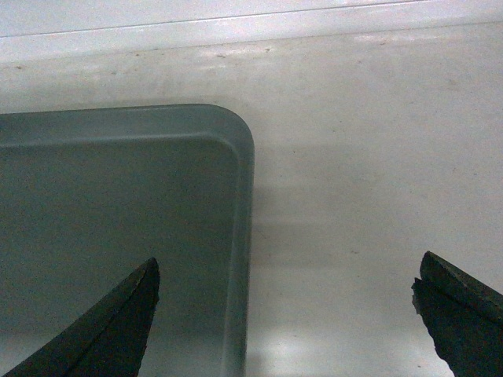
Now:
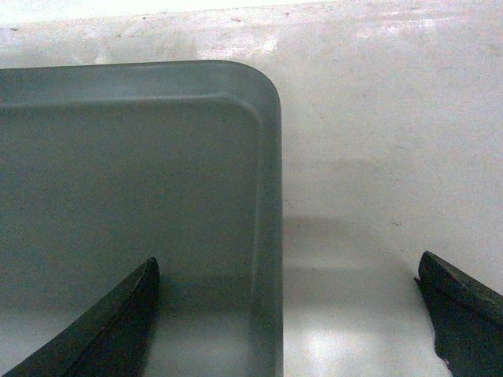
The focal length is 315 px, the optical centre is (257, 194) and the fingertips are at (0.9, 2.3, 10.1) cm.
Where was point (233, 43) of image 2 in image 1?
[217, 80]
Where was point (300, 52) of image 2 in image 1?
[278, 88]
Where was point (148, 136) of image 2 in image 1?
[138, 171]
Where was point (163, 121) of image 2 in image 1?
[152, 157]
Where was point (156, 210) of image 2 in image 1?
[146, 236]
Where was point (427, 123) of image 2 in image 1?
[389, 156]
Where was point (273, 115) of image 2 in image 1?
[248, 153]
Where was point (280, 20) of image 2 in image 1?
[261, 56]
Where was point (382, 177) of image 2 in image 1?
[347, 209]
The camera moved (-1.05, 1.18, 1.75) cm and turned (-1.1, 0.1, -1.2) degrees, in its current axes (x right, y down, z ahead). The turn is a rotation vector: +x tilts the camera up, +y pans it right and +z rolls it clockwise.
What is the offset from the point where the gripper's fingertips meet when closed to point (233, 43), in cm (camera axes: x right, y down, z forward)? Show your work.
In image 1: (217, 80)
Lens distortion: small
Corrected for the turn = (217, 80) rotated by (1.1, -0.1, 1.2) degrees = (219, 72)
Parallax in y = 72 − 43 = 29 px
Pixels from centre = 72 − 194 = -122 px
Depth = (focal length × move down − pixels from centre × move ahead) / parallax = (315 × 1.18 − (-122) × 1.75) / 29 = (371.7 − (-213.5)) / 29 = 585.2 / 29 = 20.2 cm
Right of the camera = (x − centre x) × depth / focal length = (233 − 257) × 20.2 / 315 = -1.5 cm
Down from the camera = (y − centre y) × depth / focal length = (43 − 194) × 20.2 / 315 = -9.7 cm
From the fingertips = (right, down, depth) − fingertips = (-1.5, -9.7, 20.2) − (0.9, 2.3, 10.1) = (-2.4, -12.0, 10.1) cm
If I closed now, would that point be between the fingertips? no
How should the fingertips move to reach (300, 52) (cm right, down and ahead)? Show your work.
In image 1: (278, 88)
Lens distortion: small
Corrected for the turn = (278, 88) rotated by (1.1, -0.1, 1.2) degrees = (280, 82)
Parallax in y = 82 − 52 = 30 px
Pixels from centre = 82 − 194 = -112 px
Depth = (focal length × move down − pixels from centre × move ahead) / parallax = (315 × 1.18 − (-112) × 1.75) / 30 = (371.7 − (-196)) / 30 = 567.7 / 30 = 18.9 cm
Right of the camera = (x − centre x) × depth / focal length = (300 − 257) × 18.9 / 315 = 2.6 cm
Down from the camera = (y − centre y) × depth / focal length = (52 − 194) × 18.9 / 315 = -8.5 cm
From the fingertips = (right, down, depth) − fingertips = (2.6, -8.5, 18.9) − (0.9, 2.3, 10.1) = (1.7, -10.8, 8.8) cm
If I closed now, would that point be between the fingertips? no
